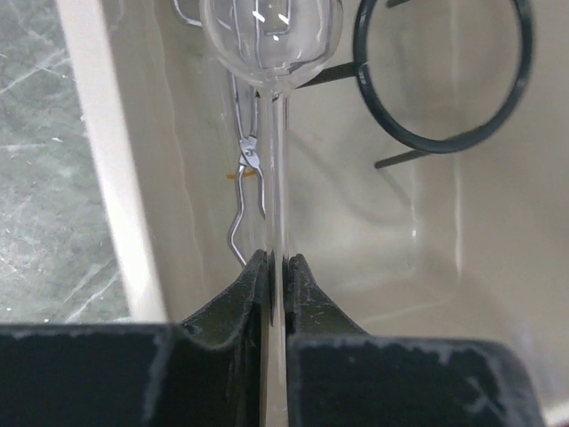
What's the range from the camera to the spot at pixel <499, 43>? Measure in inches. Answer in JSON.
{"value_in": 8.2}

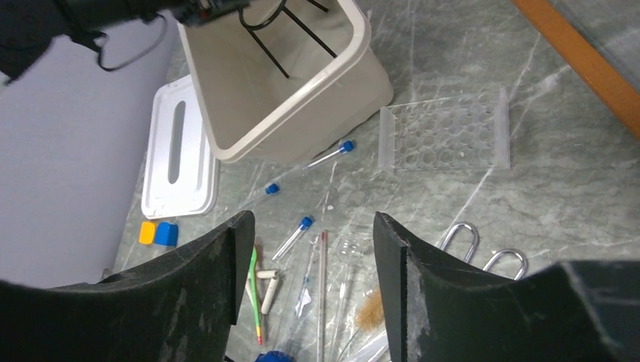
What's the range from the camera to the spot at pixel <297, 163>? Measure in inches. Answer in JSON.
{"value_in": 19.1}

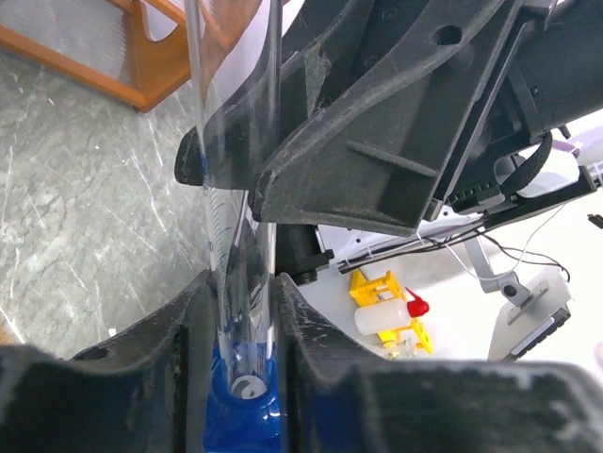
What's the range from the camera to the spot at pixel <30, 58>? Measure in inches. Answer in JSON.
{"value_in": 16.5}

